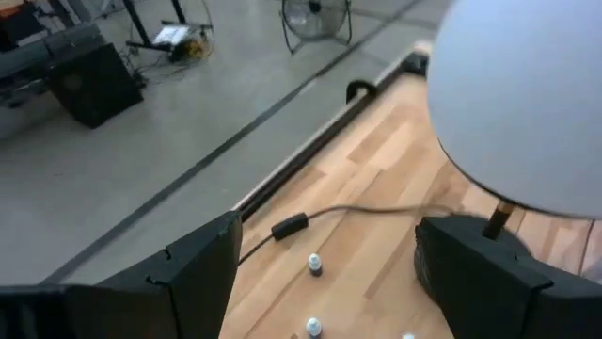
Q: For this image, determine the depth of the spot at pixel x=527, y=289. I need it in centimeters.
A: From the viewpoint of this photo, the spot at pixel x=527, y=289 is 6.1 cm away.
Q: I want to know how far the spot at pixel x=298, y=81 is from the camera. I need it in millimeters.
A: From where the picture was taken, the spot at pixel x=298, y=81 is about 2501 mm away.
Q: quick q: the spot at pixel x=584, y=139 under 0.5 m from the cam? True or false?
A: True.
